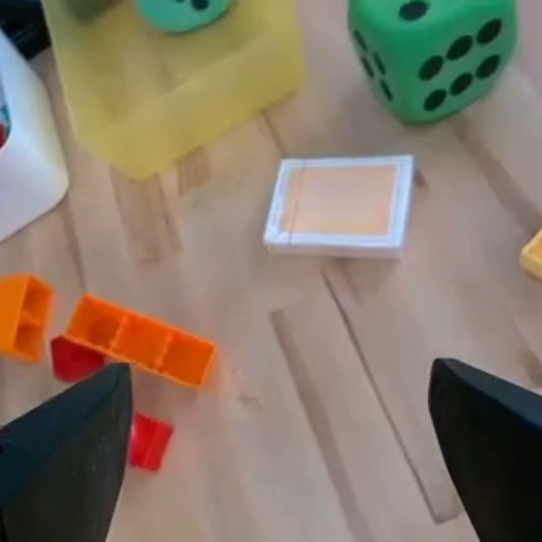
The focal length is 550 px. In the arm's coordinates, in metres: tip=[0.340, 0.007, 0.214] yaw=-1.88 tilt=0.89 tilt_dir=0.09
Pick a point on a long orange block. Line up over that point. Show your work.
Long orange block: at (145, 343)
Where the gripper would land: (441, 492)
Offset right in the image ≈ -0.166 m
Offset up in the image ≈ 0.097 m
Image right, in the arm's axes = (cos(yaw), sin(yaw)) = (cos(-1.88), sin(-1.88)) = (-0.304, -0.953)
Image up, in the arm's axes = (-sin(yaw), cos(yaw)) = (0.953, -0.304)
Move = offset right × image right + offset up × image up = -0.166 × (-0.304, -0.953) + 0.097 × (0.953, -0.304) = (0.143, 0.129) m
New position = tip + move = (0.340, 0.007) + (0.143, 0.129) = (0.483, 0.136) m
Distance to move = √(0.143² + 0.129²) = 0.193 m
Lined up to begin with (within 0.02 m)? 0.193 ≥ 0.02, so no
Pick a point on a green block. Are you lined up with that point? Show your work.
Green block: at (435, 47)
Where the gripper would land: (441, 492)
Offset right in the image ≈ 0.041 m
Offset up in the image ≈ 0.236 m
Image right, in the arm's axes = (cos(yaw), sin(yaw)) = (cos(-1.88), sin(-1.88)) = (-0.304, -0.953)
Image up, in the arm's axes = (-sin(yaw), cos(yaw)) = (0.953, -0.304)
Move = offset right × image right + offset up × image up = 0.041 × (-0.304, -0.953) + 0.236 × (0.953, -0.304) = (0.212, -0.111) m
New position = tip + move = (0.340, 0.007) + (0.212, -0.111) = (0.552, -0.104) m
Distance to move = √(0.212² + (-0.111)²) = 0.239 m
Lined up (within 0.02 m)? 0.239 ≥ 0.02, so no
